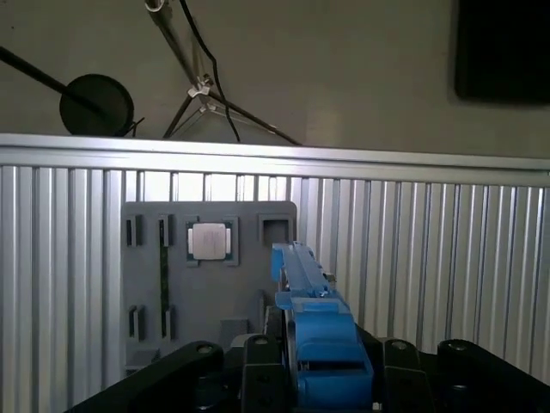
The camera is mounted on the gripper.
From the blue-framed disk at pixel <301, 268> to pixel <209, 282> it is 25.6 centimetres.
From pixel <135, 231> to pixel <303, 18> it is 121.6 centimetres.
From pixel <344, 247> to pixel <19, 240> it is 38.8 centimetres.
